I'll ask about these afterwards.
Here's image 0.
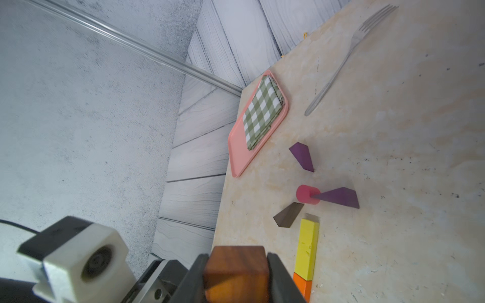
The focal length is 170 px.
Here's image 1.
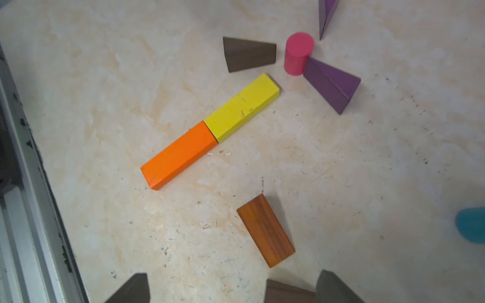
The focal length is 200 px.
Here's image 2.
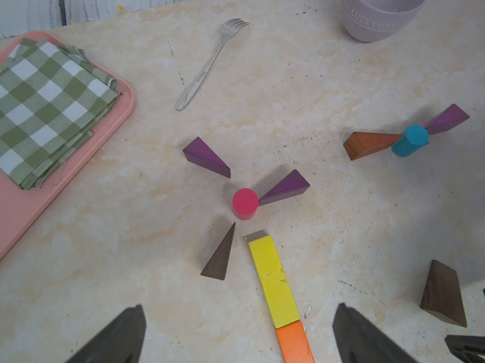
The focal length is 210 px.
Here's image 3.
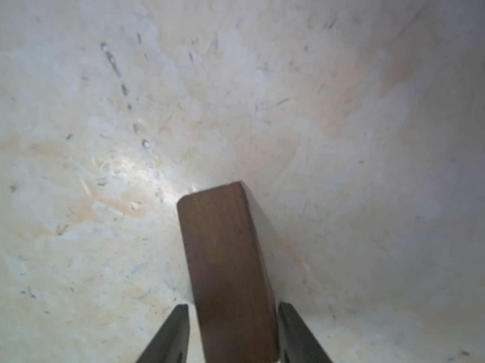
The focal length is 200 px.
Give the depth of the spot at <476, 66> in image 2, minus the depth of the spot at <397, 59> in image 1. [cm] 13.1 cm.
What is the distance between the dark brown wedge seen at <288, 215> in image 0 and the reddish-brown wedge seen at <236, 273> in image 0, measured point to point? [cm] Roughly 28.2 cm.
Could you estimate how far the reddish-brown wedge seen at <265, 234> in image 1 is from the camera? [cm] Roughly 18.8 cm.
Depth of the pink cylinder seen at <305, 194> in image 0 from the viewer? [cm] Roughly 29.0 cm.
